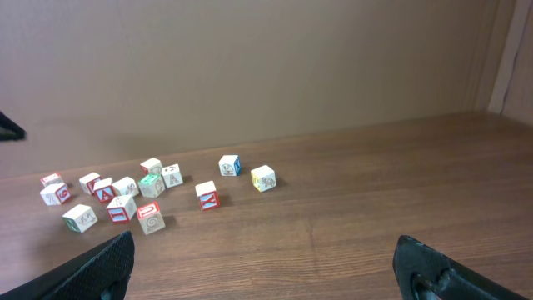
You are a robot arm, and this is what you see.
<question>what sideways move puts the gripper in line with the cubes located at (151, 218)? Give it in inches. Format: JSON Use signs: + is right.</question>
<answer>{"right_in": -6.5}</answer>
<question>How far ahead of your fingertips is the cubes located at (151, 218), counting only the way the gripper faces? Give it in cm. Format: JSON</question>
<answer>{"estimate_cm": 24.1}</answer>
